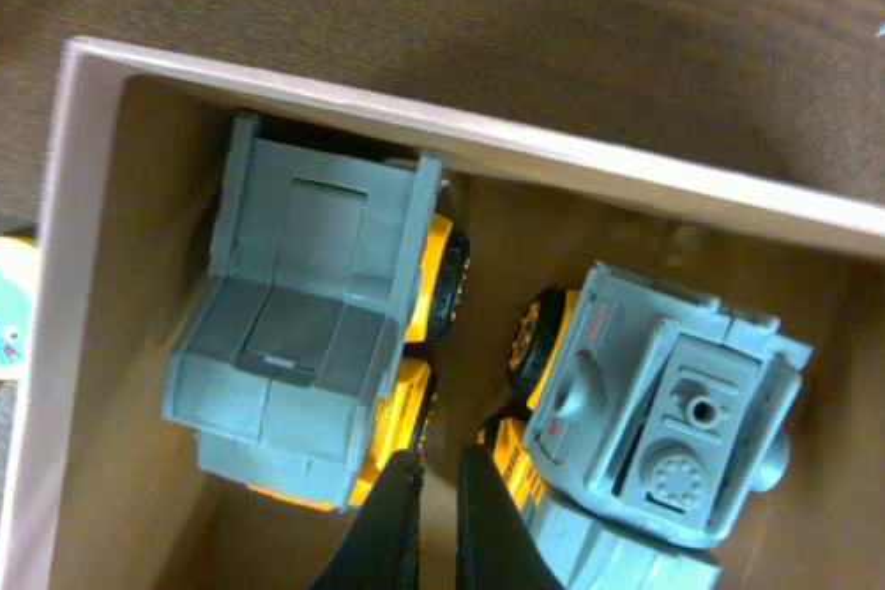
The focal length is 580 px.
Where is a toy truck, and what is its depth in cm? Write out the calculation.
Position in the image: (340, 257)
Edges: (272, 493), (359, 158)
Size in pixels = sqrt((359 - 272)^2 + (493 - 158)^2) = 346 px
Real size ≈ 7.7 cm
Distance = focal length * real size / size in pixels = 580 * 7.7 / 346 = 12.9 cm
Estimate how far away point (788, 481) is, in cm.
18.2
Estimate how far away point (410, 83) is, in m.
0.186
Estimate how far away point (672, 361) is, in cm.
11.7
